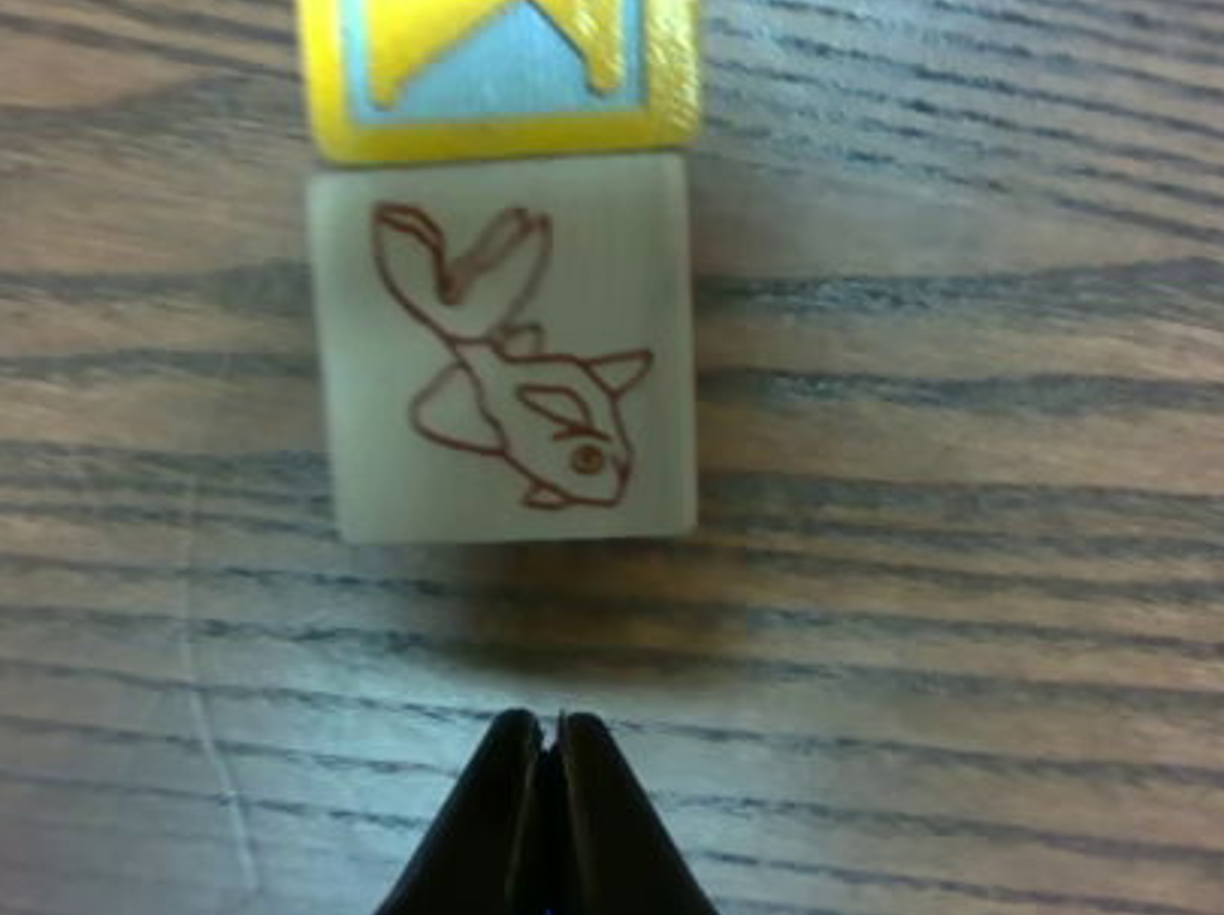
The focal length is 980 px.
Question: Measure the width of the block @ (497, 267) from the image.
Answer: approximately 2.9 cm

